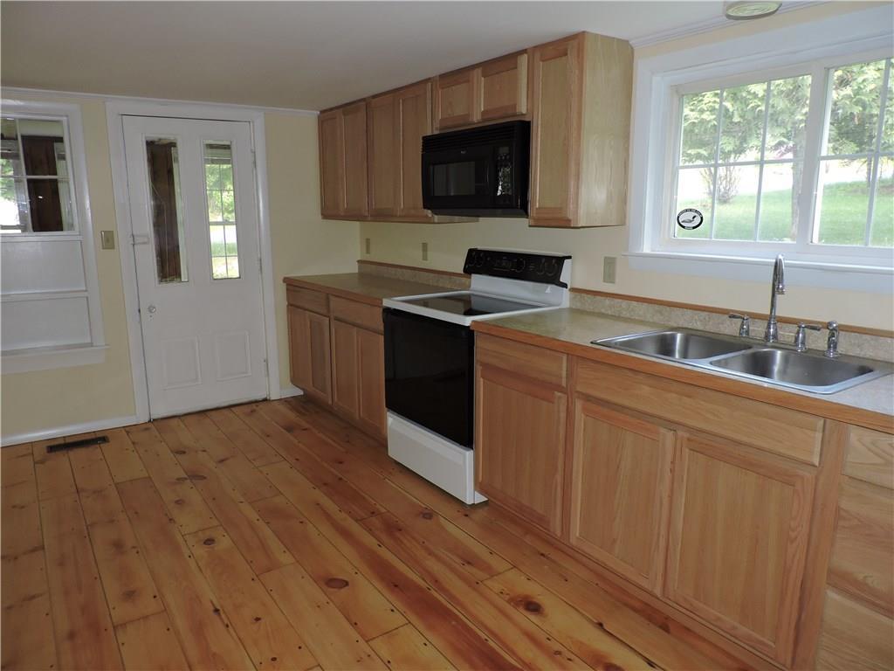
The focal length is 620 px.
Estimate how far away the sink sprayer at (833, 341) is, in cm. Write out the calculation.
Opposite edges: (833, 321), (832, 357)
Physical span ≈ 12.1 cm
Apparent span = √((833 - 832)² + (357 - 321)²) = 36 px
Distance from the camera = focal length × physical span / apparent span = 620 × 12.1 / 36 = 208.4 cm
